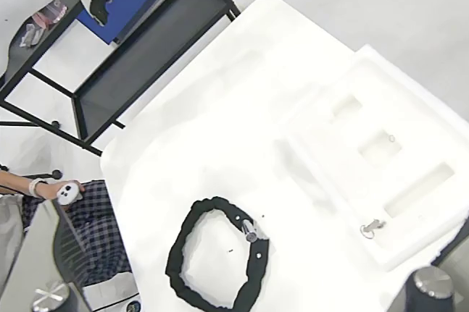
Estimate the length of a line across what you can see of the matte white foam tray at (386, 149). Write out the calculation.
Actual span ≈ 20.5 cm
Edge pixels: (329, 197), (449, 108)
Span in pixels = sqrt((449 - 329)^2 + (197 - 108)^2) = 149 px
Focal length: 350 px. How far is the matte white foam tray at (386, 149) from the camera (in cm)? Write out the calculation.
Distance = focal length * actual span / span in pixels = 350 * 20.5 / 149 = 48.2 cm
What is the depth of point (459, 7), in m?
1.21
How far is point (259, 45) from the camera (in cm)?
75.2
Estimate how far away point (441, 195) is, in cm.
43.8
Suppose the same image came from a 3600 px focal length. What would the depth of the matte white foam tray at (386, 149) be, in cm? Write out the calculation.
Distance = focal length * actual span / span in pixels = 3600 * 20.5 / 149 = 495.3 cm
